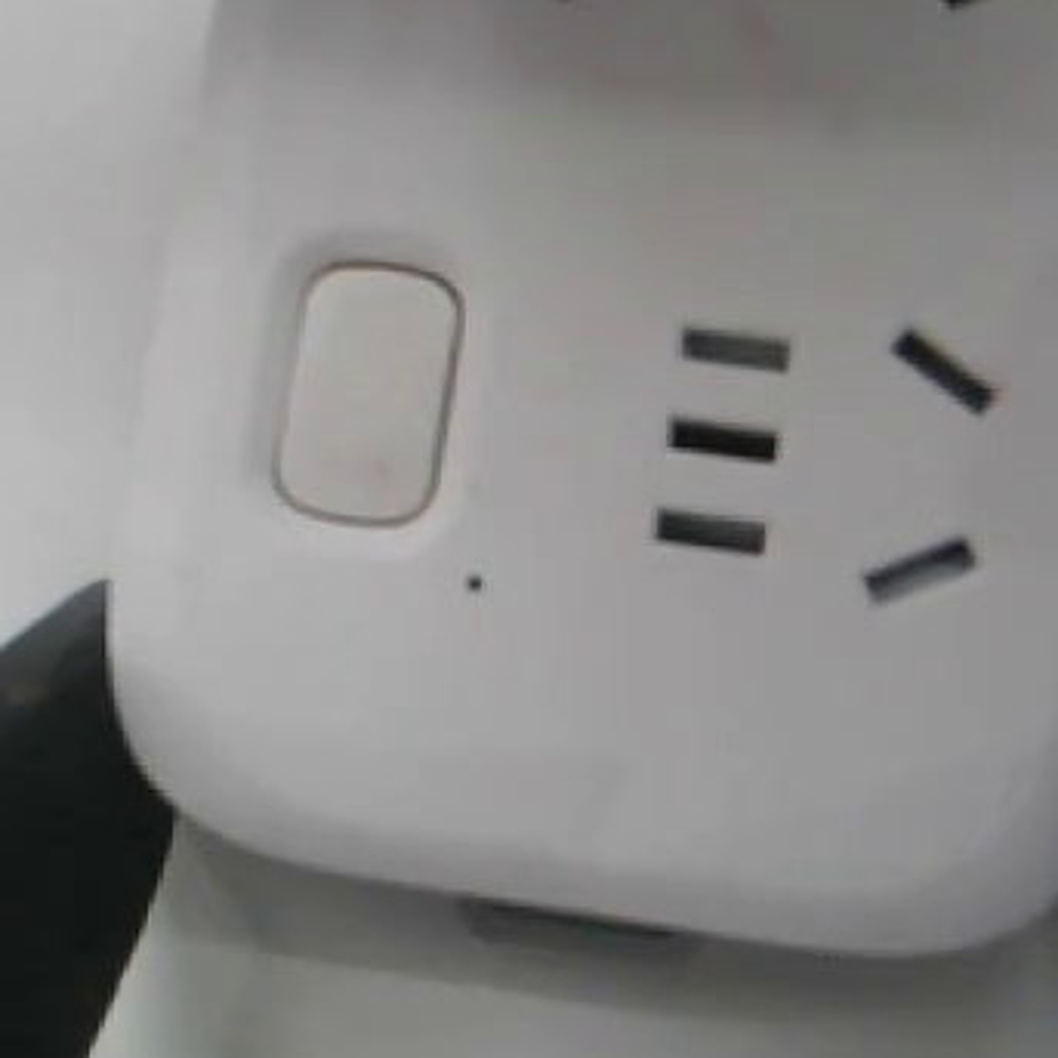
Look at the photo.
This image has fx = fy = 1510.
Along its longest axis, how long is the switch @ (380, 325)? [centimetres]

1.7

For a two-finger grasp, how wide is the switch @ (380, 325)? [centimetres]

1.0

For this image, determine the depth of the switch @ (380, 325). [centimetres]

10.0

